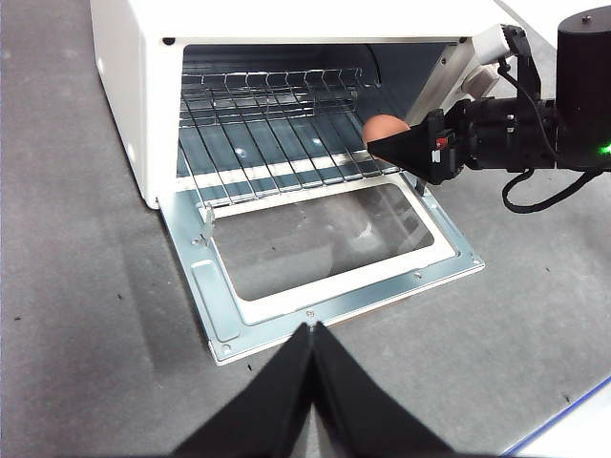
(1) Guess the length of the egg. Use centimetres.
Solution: 4.1 centimetres.
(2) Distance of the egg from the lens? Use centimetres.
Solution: 43.8 centimetres.
